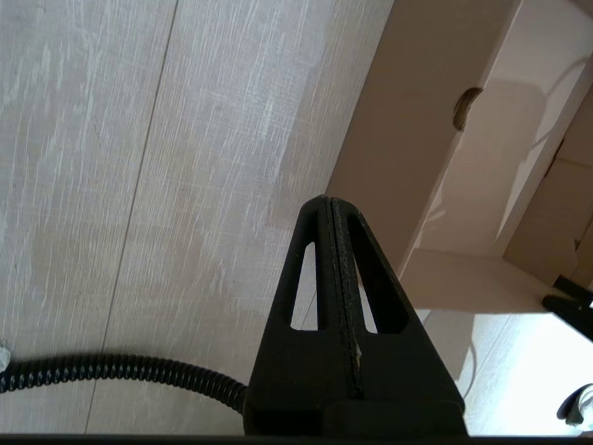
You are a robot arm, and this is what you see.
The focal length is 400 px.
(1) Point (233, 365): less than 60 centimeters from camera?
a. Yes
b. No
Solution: a
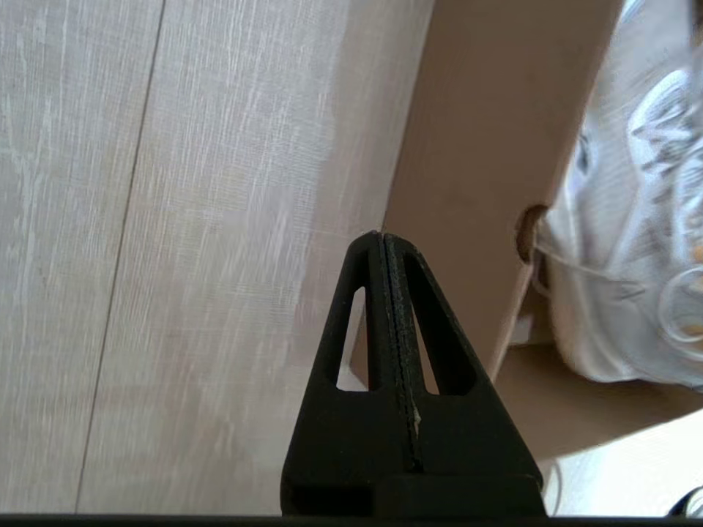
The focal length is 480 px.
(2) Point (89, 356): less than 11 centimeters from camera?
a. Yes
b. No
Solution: b
